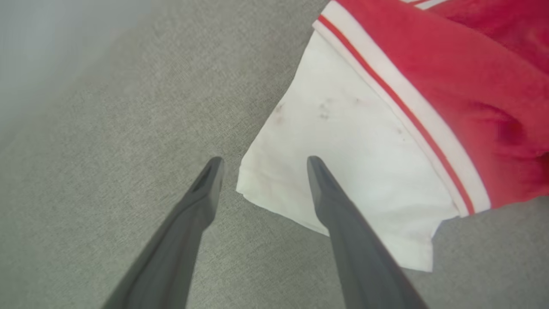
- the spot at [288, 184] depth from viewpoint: 145 millimeters
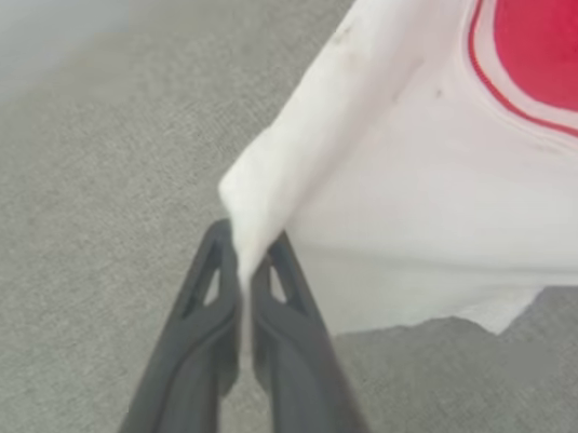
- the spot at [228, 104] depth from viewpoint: 261 millimeters
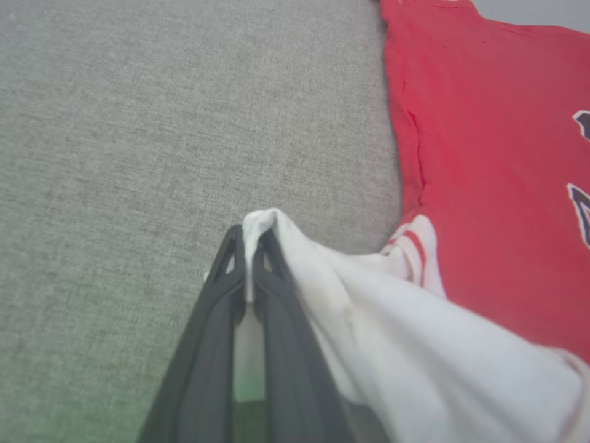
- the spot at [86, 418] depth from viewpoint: 80 millimeters
